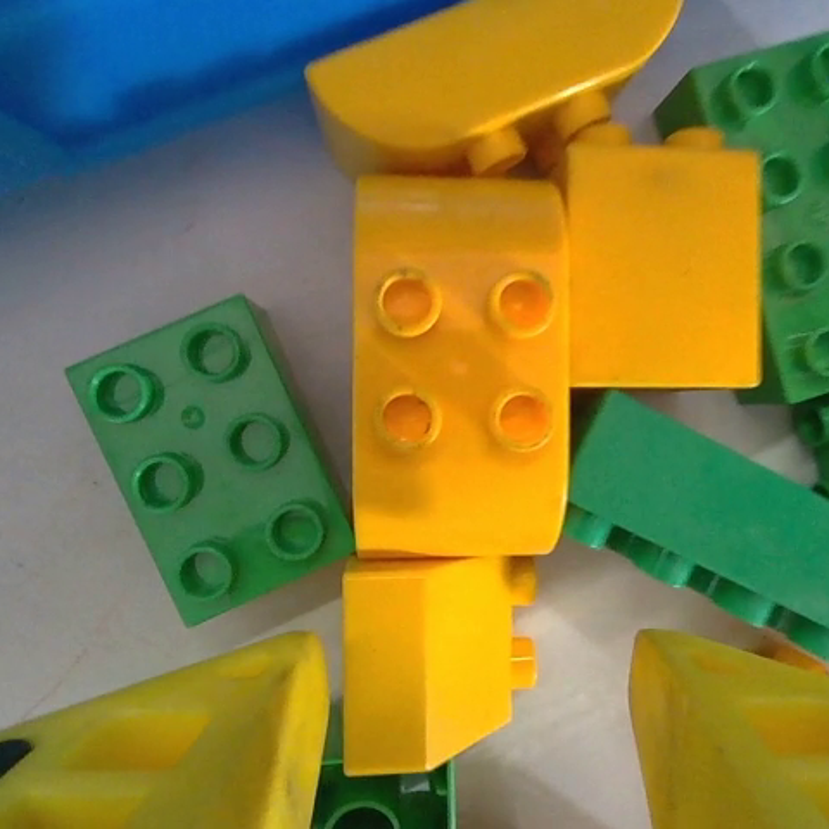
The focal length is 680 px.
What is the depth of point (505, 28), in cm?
10.3
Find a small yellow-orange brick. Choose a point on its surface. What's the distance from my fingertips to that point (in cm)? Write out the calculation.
Where the fingertips would meet: at (478, 666), depth ~ 9.4 cm
Small yellow-orange brick: at (429, 667), depth ~ 10.6 cm
Ahead = object depth - fingertip depth = 10.6 - 9.4 = 1.2 cm
Right of the fingertips ~ -0.7 cm
Down from the fingertips ~ 0.5 cm
Straight-line distance = sqrt(ahead**2 + right**2 + down**2) = sqrt(1.2**2 + (-0.7)**2 + 0.5**2) = 1.5 cm
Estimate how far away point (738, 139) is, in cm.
11.9
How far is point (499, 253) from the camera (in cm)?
9.7
